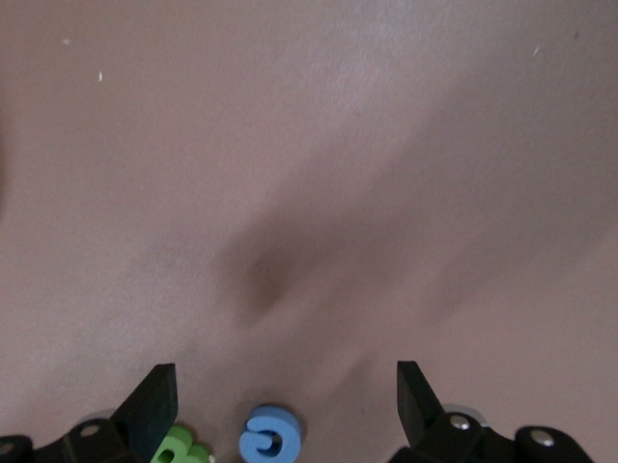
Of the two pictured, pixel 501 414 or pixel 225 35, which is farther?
pixel 501 414

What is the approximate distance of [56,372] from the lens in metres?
0.194

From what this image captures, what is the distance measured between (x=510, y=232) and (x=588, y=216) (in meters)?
0.037

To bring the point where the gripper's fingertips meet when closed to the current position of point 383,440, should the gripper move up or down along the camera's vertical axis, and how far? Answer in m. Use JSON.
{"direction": "down", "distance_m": 0.051}

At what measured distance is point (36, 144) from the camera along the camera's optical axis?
17.4 cm

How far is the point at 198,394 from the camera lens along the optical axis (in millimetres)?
195

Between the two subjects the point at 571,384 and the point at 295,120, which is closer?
the point at 295,120

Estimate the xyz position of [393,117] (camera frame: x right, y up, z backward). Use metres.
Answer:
(0.037, 0.053, -0.169)

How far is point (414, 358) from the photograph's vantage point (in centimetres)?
18.9

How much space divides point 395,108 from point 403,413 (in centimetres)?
12.7

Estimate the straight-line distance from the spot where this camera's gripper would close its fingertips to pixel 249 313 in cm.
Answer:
3.6

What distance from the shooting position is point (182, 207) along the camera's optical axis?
0.583 feet

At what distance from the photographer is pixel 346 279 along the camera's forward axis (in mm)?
183

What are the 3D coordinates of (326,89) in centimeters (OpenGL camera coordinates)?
(0.7, 6.5, -16.7)

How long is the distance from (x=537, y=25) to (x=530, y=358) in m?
0.157

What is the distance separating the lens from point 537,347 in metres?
0.187

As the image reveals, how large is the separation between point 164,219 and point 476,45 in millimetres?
163

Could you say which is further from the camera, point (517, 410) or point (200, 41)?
point (517, 410)

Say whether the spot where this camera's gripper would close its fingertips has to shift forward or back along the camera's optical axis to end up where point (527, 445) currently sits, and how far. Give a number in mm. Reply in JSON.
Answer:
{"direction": "back", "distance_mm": 71}

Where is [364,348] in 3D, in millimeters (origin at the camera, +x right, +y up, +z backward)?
(27, -59, -189)

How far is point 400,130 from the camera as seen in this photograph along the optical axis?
170mm

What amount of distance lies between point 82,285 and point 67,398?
65mm

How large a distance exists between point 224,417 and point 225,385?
1.9cm

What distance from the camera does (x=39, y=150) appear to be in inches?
6.86

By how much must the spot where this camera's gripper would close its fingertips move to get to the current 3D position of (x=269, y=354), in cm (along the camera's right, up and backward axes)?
(-1.0, -0.2, -2.7)
